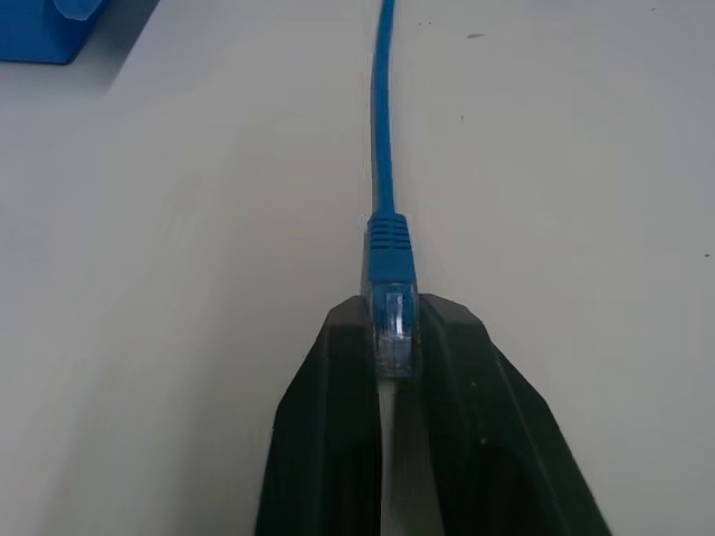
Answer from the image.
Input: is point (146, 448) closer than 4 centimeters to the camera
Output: no
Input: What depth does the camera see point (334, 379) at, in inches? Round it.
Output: ~3 inches
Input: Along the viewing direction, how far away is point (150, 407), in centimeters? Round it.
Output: ~10 centimeters
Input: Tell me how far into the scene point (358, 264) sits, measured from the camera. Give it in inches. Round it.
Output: ~4 inches
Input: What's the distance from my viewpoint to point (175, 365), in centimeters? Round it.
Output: ~10 centimeters
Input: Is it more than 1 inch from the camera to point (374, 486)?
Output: yes
